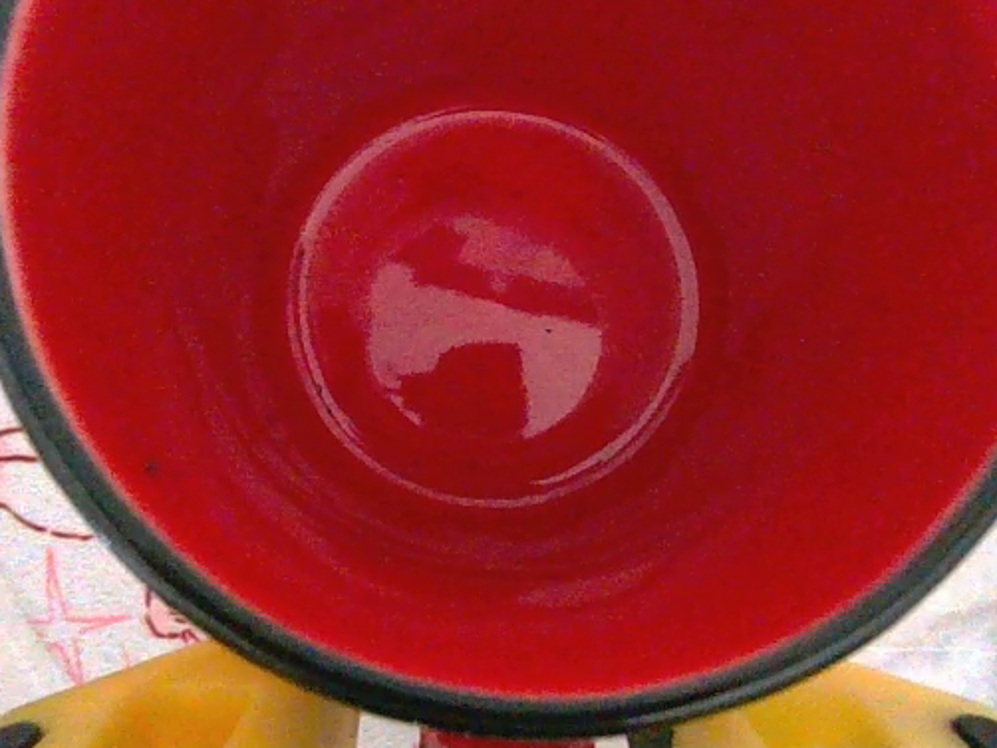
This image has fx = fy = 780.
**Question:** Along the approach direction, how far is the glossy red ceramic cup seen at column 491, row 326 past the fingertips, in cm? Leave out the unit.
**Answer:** 5.8

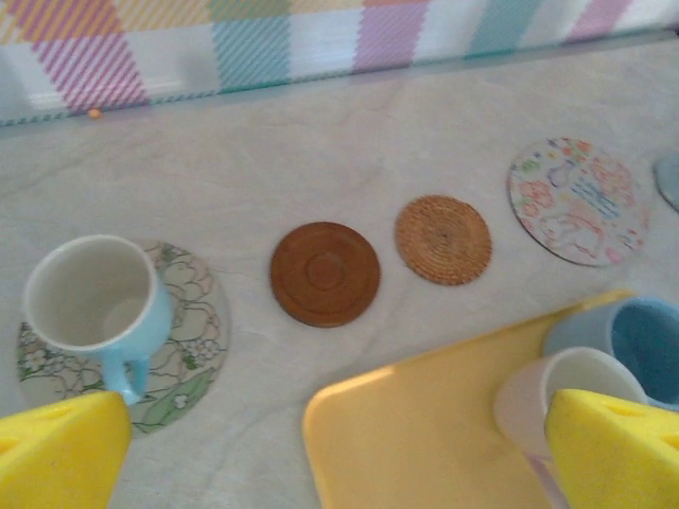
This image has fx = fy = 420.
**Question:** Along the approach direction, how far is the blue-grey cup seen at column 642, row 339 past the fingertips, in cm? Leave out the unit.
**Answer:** 24.7

